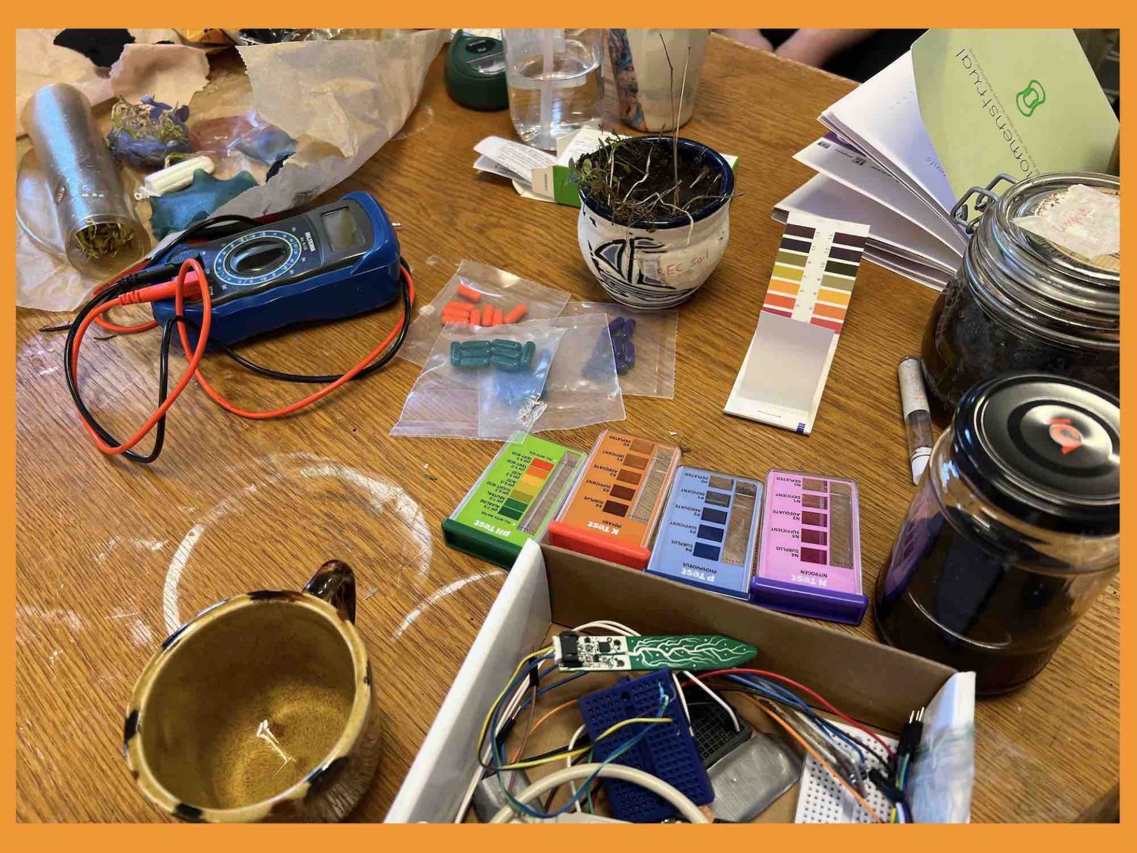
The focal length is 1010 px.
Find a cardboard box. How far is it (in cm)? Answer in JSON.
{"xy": [668, 610], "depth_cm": 43.4}
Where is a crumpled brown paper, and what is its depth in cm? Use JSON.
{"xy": [285, 98], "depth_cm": 61.6}
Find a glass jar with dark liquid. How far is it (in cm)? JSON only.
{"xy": [1008, 530], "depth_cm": 37.8}
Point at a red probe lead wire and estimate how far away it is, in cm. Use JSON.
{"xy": [199, 350], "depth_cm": 54.2}
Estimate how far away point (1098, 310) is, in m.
0.443
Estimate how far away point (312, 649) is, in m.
0.405
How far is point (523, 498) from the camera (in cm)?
49.3
